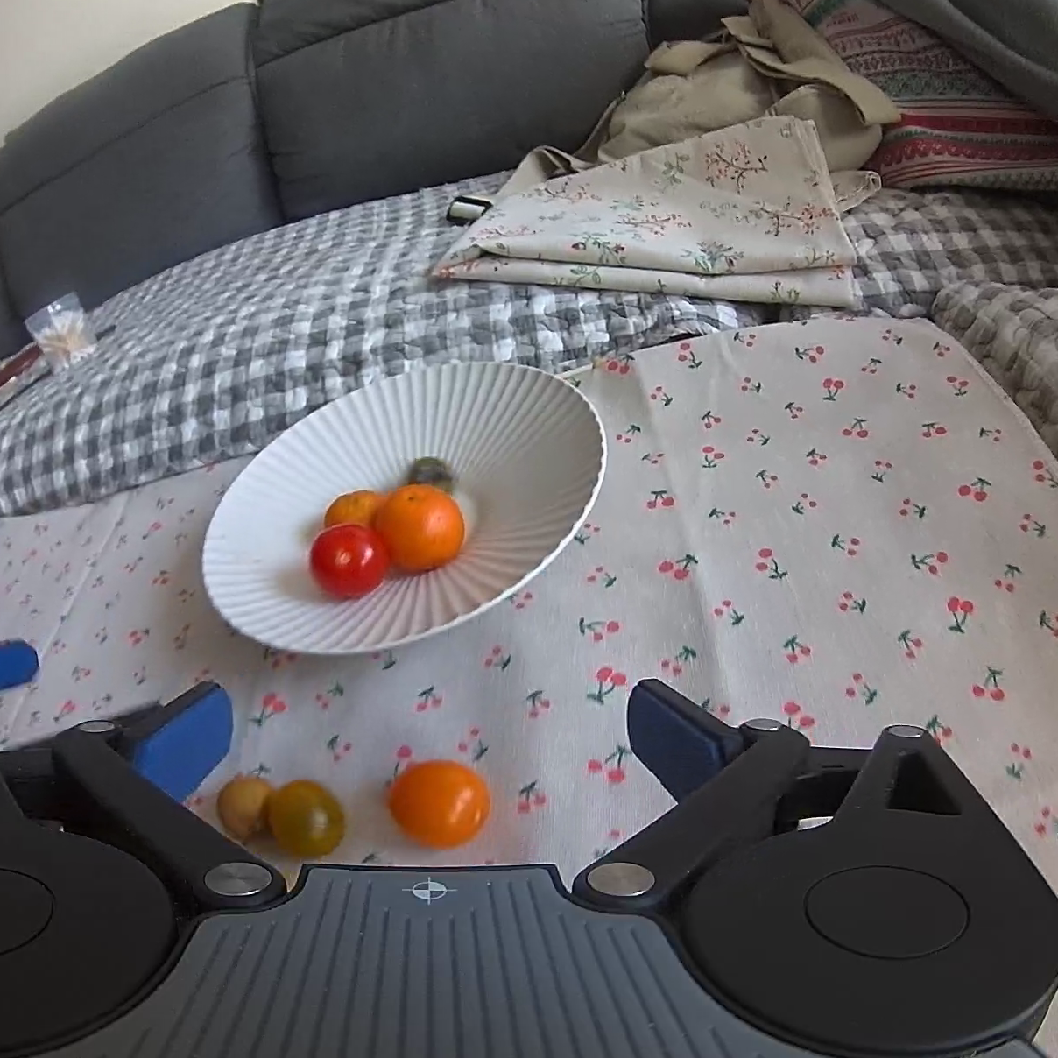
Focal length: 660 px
1. What distance is the red tomato at 349,560 from the camera at, in mm? Number only.
291
2. Need the closer of the yellow-green tomato at 306,816 and the white ribbed plate to the camera.
yellow-green tomato
3. Does the red tomato at 349,560 surpass 60 mm in width?
No
4. The orange tomato at 437,797 is how far from the white ribbed plate at 519,441, in mm? Number only.
198
